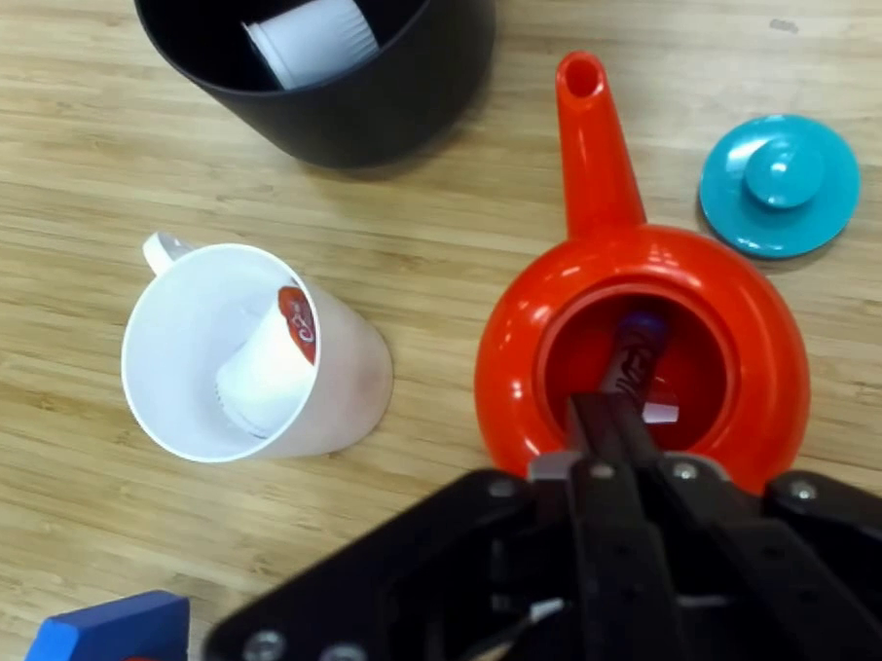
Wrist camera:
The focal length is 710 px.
Operator: How far from the camera would you say the black bowl at column 408, row 107 is? Use inches.
Robot: 10.5 inches
Operator: How far does the camera sit from the blue marker at column 632, row 355? Use inches.
Robot: 8.6 inches
Operator: Can you estimate how wide the white mug at column 147, row 371 actually is? Use inches.
Robot: 3.8 inches
Operator: What's the straight distance from the red kettle at column 769, row 340 over to the white mug at column 147, row 371? Use inches.
Robot: 7.9 inches
Operator: What's the z-distance of the red kettle at column 769, row 340 from the camera? Use inches.
Robot: 7.8 inches
